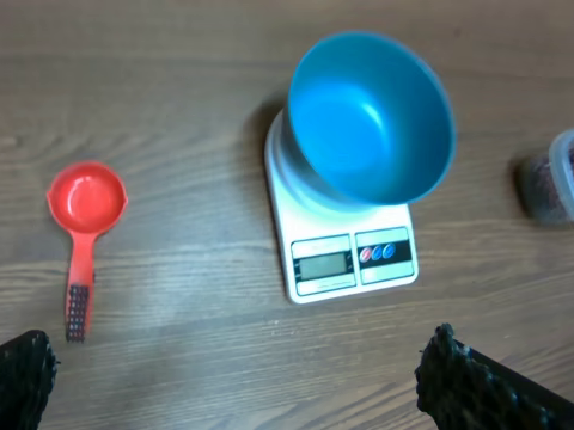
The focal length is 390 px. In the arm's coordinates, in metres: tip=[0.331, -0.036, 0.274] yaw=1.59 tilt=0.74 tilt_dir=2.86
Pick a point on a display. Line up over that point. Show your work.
Display: at (321, 266)
Going straight down, the gripper lands at: (163, 321)
Gap right in the picture: about 0.152 m
Gap up in the picture: about 0.054 m
Picture right, in the arm's axes = (cos(yaw), sin(yaw)) = (cos(1.59), sin(1.59)) = (-0.019, 1.000)
Picture up, in the arm's axes = (-sin(yaw), cos(yaw)) = (-1.000, -0.019)
Move = gap right * picture right + gap up * picture up = 0.152 * (-0.019, 1.000) + 0.054 * (-1.000, -0.019) = (-0.057, 0.151) m
New position = tip + move = (0.331, -0.036) + (-0.057, 0.151) = (0.274, 0.115) m
Distance to move = sqrt((-0.057)^2 + 0.151^2) = 0.161 m
Already lined up (within 0.02 m)? 0.161 >= 0.02, so no
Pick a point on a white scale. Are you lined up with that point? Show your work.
White scale: at (347, 243)
Going straight down, the gripper lands at: (163, 321)
Gap right in the picture: about 0.182 m
Gap up in the picture: about 0.080 m
Picture right, in the arm's axes = (cos(yaw), sin(yaw)) = (cos(1.59), sin(1.59)) = (-0.019, 1.000)
Picture up, in the arm's axes = (-sin(yaw), cos(yaw)) = (-1.000, -0.019)
Move = gap right * picture right + gap up * picture up = 0.182 * (-0.019, 1.000) + 0.080 * (-1.000, -0.019) = (-0.083, 0.180) m
New position = tip + move = (0.331, -0.036) + (-0.083, 0.180) = (0.248, 0.144) m
Distance to move = sqrt((-0.083)^2 + 0.180^2) = 0.198 m
Lined up (within 0.02 m)? 0.198 >= 0.02, so no
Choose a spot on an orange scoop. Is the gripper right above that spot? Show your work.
Orange scoop: at (87, 198)
Going straight down, the gripper lands at: (163, 321)
Gap right in the picture: about -0.075 m
Gap up in the picture: about 0.108 m
Picture right, in the arm's axes = (cos(yaw), sin(yaw)) = (cos(1.59), sin(1.59)) = (-0.019, 1.000)
Picture up, in the arm's axes = (-sin(yaw), cos(yaw)) = (-1.000, -0.019)
Move = gap right * picture right + gap up * picture up = -0.075 * (-0.019, 1.000) + 0.108 * (-1.000, -0.019) = (-0.107, -0.077) m
New position = tip + move = (0.331, -0.036) + (-0.107, -0.077) = (0.224, -0.113) m
Distance to move = sqrt((-0.107)^2 + (-0.077)^2) = 0.132 m
Lined up (within 0.02 m)? 0.132 >= 0.02, so no
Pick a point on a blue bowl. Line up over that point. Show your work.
Blue bowl: at (368, 105)
Going straight down, the gripper lands at: (163, 321)
Gap right in the picture: about 0.200 m
Gap up in the picture: about 0.225 m
Picture right, in the arm's axes = (cos(yaw), sin(yaw)) = (cos(1.59), sin(1.59)) = (-0.019, 1.000)
Picture up, in the arm's axes = (-sin(yaw), cos(yaw)) = (-1.000, -0.019)
Move = gap right * picture right + gap up * picture up = 0.200 * (-0.019, 1.000) + 0.225 * (-1.000, -0.019) = (-0.229, 0.196) m
New position = tip + move = (0.331, -0.036) + (-0.229, 0.196) = (0.102, 0.160) m
Distance to move = sqrt((-0.229)^2 + 0.196^2) = 0.301 m
Already lined up (within 0.02 m)? 0.301 >= 0.02, so no
